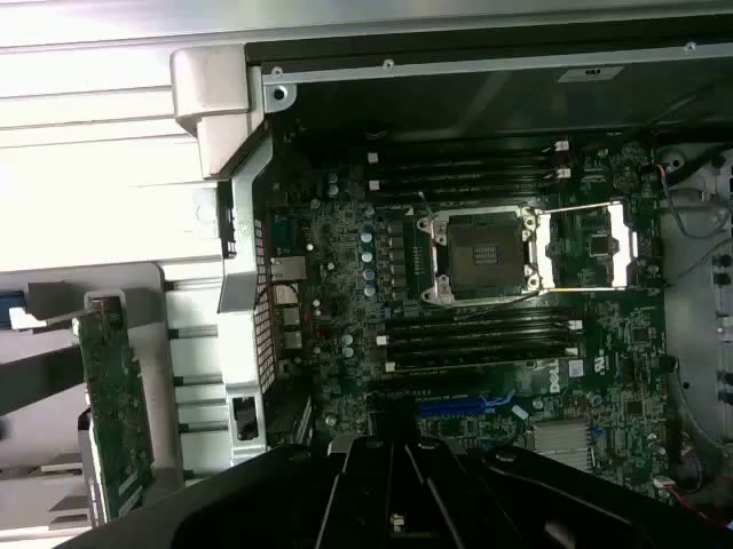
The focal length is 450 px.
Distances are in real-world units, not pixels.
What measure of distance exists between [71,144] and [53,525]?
0.300m

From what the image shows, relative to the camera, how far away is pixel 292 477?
0.093 m

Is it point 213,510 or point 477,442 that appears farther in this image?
point 477,442

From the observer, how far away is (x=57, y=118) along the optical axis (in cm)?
36.1

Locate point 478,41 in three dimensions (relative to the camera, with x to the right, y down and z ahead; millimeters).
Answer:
(50, -106, 199)

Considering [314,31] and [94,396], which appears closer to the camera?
[94,396]

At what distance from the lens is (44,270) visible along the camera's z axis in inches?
14.32

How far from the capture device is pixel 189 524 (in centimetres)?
7.6

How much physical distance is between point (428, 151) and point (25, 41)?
33.5 cm

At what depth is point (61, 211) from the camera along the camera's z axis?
364 millimetres

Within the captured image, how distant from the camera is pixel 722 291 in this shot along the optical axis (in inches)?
14.47

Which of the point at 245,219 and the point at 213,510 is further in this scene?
the point at 245,219

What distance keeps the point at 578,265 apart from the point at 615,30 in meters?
0.192

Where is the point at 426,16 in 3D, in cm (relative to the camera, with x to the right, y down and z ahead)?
(4.9, -21.0, 35.6)

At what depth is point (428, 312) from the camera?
13.85 inches

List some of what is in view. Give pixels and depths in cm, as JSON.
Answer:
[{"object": "motherboard", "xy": [331, 285], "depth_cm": 35.0}, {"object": "gpu", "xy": [115, 413], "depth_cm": 30.7}, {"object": "CPU socket", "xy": [480, 257], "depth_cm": 35.0}]

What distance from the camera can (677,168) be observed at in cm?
36.8

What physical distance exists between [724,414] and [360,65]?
40.3 centimetres
